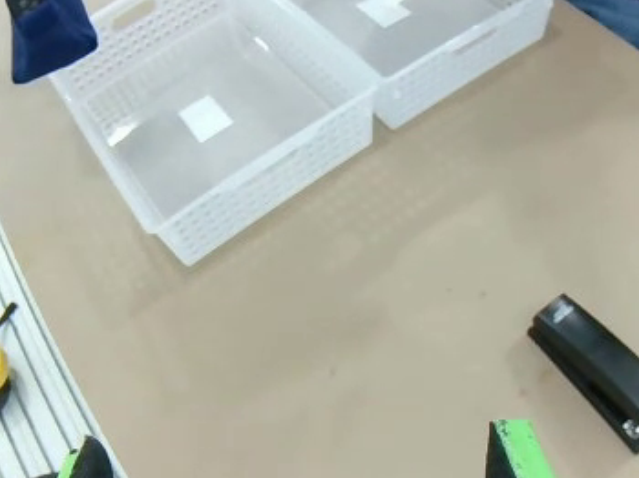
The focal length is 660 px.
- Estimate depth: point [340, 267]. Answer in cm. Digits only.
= 51.2
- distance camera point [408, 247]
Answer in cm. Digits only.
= 51.1
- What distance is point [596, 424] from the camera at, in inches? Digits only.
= 16.3
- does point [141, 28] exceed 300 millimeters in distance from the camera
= Yep
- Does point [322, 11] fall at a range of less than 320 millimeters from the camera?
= Nope
